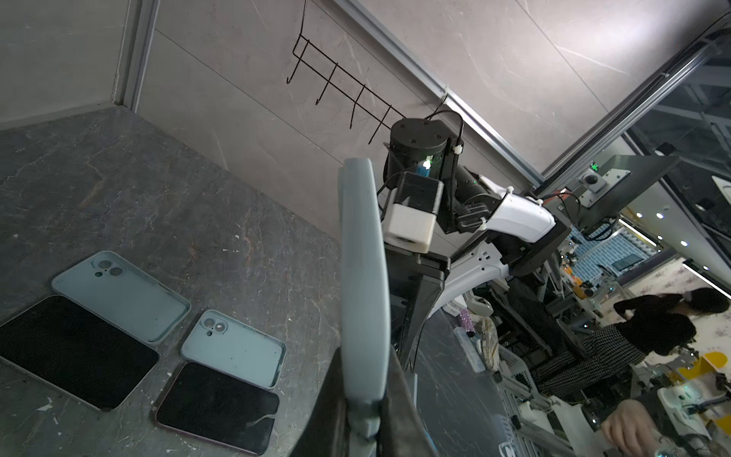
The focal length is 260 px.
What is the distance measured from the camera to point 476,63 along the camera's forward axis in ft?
1.963

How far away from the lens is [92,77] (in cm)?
54.7

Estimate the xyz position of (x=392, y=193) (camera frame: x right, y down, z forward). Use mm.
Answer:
(20, -15, 181)

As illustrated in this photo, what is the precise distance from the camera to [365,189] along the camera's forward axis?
3.13 inches

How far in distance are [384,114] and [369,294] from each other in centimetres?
65.3

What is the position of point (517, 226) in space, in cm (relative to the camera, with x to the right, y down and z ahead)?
(23.5, 1.4, 39.3)

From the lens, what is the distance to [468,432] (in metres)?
0.578

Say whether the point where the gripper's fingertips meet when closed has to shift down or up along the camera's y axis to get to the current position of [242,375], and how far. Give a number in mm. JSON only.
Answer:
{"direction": "down", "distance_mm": 175}

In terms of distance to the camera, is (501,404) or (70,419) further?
(501,404)

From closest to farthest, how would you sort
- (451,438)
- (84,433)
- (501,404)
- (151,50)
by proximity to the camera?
1. (84,433)
2. (451,438)
3. (151,50)
4. (501,404)

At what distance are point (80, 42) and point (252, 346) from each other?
24.83 inches

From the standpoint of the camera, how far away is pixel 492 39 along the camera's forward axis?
0.576 m

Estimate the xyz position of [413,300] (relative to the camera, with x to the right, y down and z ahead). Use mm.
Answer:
(42, 67, 220)

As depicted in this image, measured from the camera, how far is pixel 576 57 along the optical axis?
0.586 meters

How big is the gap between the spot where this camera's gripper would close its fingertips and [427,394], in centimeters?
60.0

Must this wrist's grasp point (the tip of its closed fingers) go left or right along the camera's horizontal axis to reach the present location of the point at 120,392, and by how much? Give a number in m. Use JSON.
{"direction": "left", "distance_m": 0.287}

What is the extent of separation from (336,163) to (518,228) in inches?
19.29

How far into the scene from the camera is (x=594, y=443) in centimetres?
74.8

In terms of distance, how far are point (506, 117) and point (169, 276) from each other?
79.4cm

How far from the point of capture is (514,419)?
69.5 centimetres

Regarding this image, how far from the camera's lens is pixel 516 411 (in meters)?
0.737

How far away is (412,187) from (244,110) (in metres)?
0.651

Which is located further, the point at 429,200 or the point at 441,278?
the point at 441,278

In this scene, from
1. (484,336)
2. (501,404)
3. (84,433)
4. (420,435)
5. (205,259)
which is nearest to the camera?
(420,435)

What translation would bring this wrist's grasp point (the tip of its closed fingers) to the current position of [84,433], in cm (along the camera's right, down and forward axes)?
(-29.4, 16.3, 17.5)

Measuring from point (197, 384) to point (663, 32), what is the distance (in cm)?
108.0

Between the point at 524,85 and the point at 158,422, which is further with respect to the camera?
the point at 524,85
